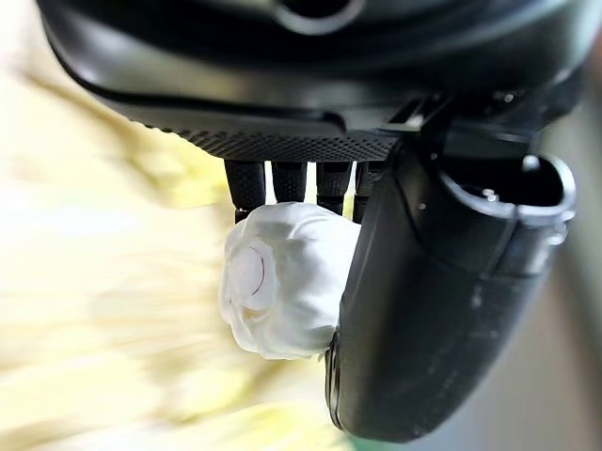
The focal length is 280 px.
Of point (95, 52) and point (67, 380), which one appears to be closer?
point (95, 52)

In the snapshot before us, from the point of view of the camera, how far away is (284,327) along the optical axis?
0.307 ft

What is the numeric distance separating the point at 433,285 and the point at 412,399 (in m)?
0.037

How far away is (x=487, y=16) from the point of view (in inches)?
1.45

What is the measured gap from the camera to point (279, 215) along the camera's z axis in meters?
0.114

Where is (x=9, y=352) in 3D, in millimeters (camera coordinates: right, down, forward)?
(-128, 49, 117)

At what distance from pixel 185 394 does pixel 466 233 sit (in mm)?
200

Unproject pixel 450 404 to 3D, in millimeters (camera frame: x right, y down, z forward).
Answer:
(31, 39, 67)

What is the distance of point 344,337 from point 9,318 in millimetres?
138

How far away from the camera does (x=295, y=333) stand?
0.092 m

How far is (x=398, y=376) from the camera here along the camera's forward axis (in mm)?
65

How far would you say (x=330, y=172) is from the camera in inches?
5.01

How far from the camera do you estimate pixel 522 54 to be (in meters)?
0.041

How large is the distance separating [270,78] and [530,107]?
0.043 meters

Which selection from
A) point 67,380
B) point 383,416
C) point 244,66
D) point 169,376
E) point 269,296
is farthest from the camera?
point 169,376

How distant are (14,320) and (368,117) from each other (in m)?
0.158

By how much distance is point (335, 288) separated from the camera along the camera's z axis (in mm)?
93

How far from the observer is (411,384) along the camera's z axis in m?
0.065

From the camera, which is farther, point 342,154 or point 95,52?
point 342,154

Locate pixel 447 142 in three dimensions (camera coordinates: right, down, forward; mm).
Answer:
(22, -16, 48)

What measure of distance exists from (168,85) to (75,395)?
16.5cm

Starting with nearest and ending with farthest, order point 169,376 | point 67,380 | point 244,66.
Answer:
1. point 244,66
2. point 67,380
3. point 169,376
